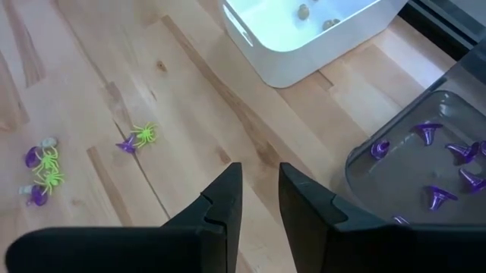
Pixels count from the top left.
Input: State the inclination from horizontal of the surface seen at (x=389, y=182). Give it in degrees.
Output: 2 degrees
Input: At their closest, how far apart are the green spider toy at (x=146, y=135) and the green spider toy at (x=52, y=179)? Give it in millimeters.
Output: 88 mm
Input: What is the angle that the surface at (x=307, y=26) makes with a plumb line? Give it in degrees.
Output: 88 degrees
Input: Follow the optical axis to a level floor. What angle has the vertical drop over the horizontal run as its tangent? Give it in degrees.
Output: 71 degrees
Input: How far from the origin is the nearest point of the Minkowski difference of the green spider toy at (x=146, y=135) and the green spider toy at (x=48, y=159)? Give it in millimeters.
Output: 90 mm
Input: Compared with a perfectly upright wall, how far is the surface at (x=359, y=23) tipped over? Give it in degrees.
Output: 4 degrees
